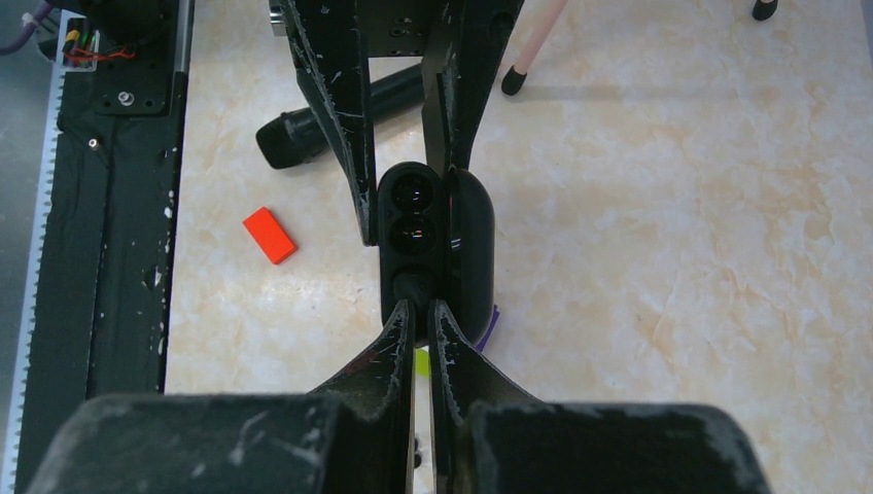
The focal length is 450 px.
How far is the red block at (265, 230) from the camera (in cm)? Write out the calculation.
Real size: about 5.3 cm
Edge pixels: (253, 213), (286, 258)
Size in pixels = sqrt((286 - 253)^2 + (258 - 213)^2) = 56 px
Depth = focal length * real size / size in pixels = 450 * 5.3 / 56 = 42.6 cm
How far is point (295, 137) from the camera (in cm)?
39.1
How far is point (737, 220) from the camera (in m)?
0.430
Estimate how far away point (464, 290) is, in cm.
14.4
